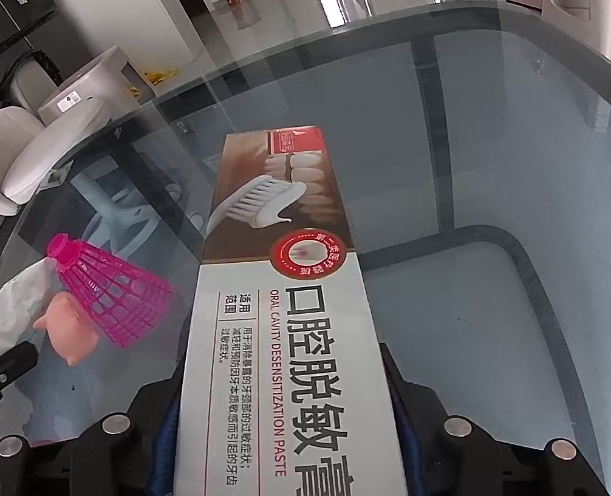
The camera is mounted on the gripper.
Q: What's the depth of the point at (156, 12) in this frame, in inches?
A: Approx. 67 inches.
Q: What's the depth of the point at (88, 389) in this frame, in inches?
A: Approx. 7 inches.
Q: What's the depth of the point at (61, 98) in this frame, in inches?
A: Approx. 33 inches.
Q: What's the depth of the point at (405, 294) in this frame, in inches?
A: Approx. 7 inches.
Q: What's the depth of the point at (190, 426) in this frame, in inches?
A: Approx. 3 inches.
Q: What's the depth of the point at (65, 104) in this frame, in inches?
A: Approx. 33 inches.
